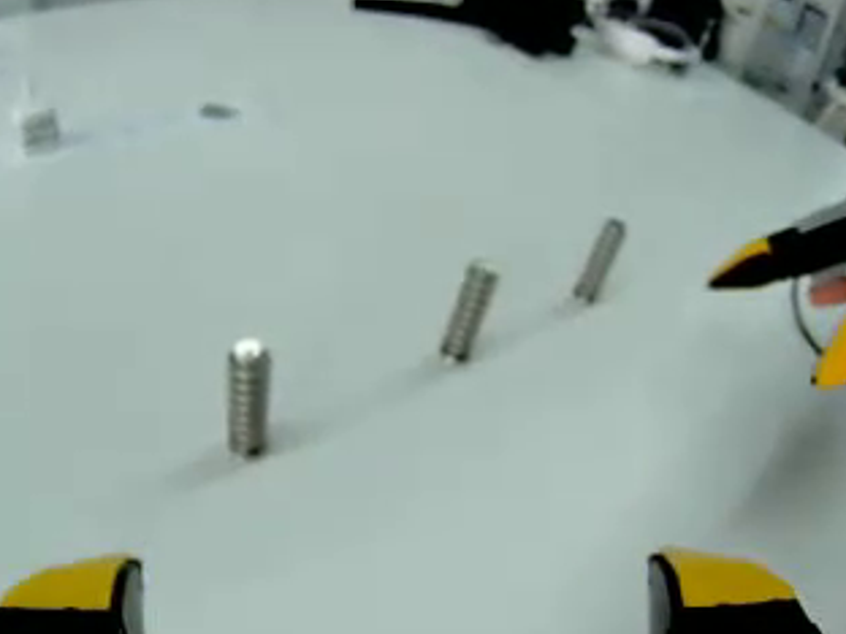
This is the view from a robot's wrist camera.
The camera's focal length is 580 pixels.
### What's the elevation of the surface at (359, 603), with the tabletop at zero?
0.0 centimeters

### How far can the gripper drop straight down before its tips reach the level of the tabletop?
8.7 centimeters

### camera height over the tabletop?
20.3 centimeters

